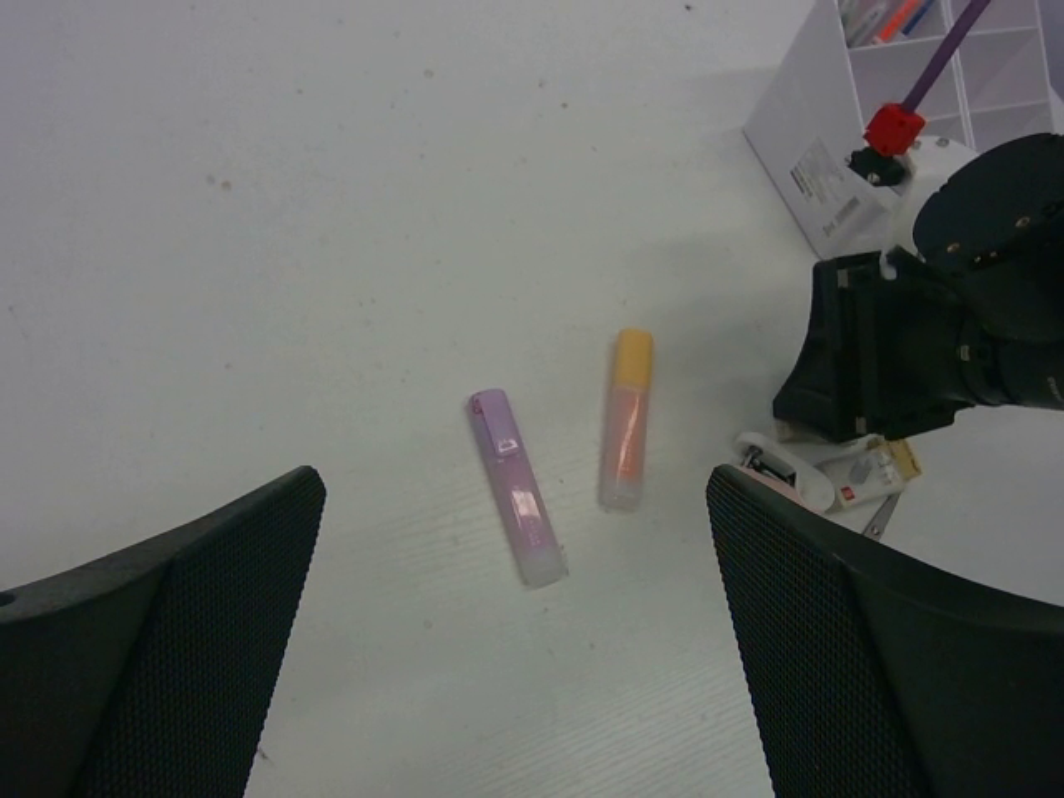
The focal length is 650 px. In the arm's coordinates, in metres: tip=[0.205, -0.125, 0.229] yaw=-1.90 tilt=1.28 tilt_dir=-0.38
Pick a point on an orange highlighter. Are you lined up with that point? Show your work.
Orange highlighter: at (634, 361)
Going straight down, the gripper lands at: (450, 622)
Offset right in the image ~ 0.106 m
Offset up in the image ~ 0.159 m
Image right, in the arm's axes = (cos(yaw), sin(yaw)) = (cos(-1.90), sin(-1.90)) = (-0.323, -0.946)
Image up, in the arm's axes = (-sin(yaw), cos(yaw)) = (0.946, -0.323)
Move = offset right * image right + offset up * image up = 0.106 * (-0.323, -0.946) + 0.159 * (0.946, -0.323) = (0.116, -0.152) m
Target = tip + move = (0.205, -0.125) + (0.116, -0.152) = (0.321, -0.277) m
Distance to move = sqrt(0.116**2 + (-0.152)**2) = 0.191 m
Lined up (within 0.02 m)? 0.191 >= 0.02, so no
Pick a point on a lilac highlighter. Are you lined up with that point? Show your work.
Lilac highlighter: at (537, 552)
Going straight down, the gripper lands at: (450, 622)
Offset right in the image ~ 0.047 m
Offset up in the image ~ 0.038 m
Image right, in the arm's axes = (cos(yaw), sin(yaw)) = (cos(-1.90), sin(-1.90)) = (-0.323, -0.946)
Image up, in the arm's axes = (-sin(yaw), cos(yaw)) = (0.946, -0.323)
Move = offset right * image right + offset up * image up = 0.047 * (-0.323, -0.946) + 0.038 * (0.946, -0.323) = (0.021, -0.057) m
Target = tip + move = (0.205, -0.125) + (0.021, -0.057) = (0.226, -0.182) m
Distance to move = sqrt(0.021**2 + (-0.057)**2) = 0.061 m
Lined up (within 0.02 m)? 0.061 >= 0.02, so no
